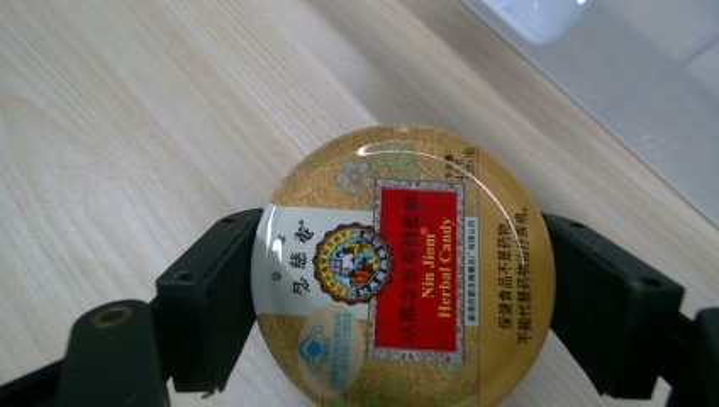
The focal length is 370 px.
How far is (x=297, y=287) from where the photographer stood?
0.259ft

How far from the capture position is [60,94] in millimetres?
140

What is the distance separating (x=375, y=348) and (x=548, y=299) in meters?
0.038

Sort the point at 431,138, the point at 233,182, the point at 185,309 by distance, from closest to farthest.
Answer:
the point at 185,309, the point at 431,138, the point at 233,182

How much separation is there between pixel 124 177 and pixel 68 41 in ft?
0.208

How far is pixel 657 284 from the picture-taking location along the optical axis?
6.3cm

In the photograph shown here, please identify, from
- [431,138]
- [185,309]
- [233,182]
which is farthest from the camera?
[233,182]

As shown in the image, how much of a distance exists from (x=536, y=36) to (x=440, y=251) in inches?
2.23

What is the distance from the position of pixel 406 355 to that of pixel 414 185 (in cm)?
3.6

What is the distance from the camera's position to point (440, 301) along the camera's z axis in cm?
7.8

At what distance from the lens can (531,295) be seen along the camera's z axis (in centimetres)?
7.7

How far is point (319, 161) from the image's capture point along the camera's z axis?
84 millimetres

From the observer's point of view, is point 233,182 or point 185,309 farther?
point 233,182

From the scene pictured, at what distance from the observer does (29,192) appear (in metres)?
0.132

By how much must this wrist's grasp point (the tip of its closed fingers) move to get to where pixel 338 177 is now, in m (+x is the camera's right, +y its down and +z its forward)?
(-0.013, -0.012, -0.030)

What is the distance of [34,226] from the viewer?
129mm

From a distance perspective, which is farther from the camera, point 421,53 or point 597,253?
point 421,53

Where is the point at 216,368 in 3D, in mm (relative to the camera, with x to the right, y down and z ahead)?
(-26, 31, 68)

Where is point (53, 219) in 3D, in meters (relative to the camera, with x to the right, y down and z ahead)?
(-0.109, 0.006, 0.130)

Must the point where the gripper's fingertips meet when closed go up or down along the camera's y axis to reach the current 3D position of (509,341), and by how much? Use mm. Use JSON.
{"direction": "down", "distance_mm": 22}

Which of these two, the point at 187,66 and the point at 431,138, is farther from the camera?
the point at 187,66

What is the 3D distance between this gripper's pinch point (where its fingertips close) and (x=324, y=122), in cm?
5.0

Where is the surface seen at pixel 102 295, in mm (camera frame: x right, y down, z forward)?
(-87, 32, 124)

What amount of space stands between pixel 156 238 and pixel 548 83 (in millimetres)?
157

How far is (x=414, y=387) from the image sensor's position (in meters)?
0.075

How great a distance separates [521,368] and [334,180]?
0.182ft

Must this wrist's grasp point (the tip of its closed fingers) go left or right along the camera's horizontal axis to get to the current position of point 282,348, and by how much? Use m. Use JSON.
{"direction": "left", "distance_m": 0.025}
